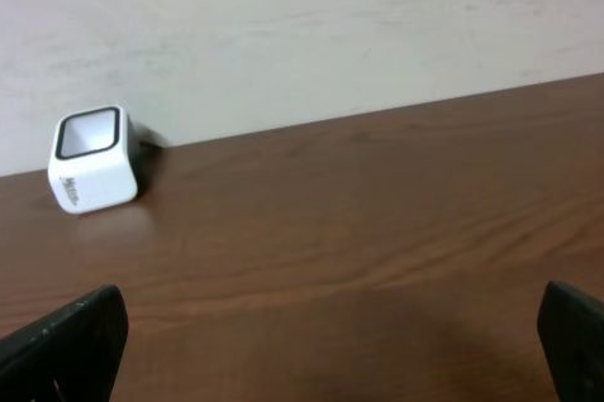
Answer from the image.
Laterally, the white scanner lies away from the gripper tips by 10 in left.
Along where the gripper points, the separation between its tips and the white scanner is 14 in.
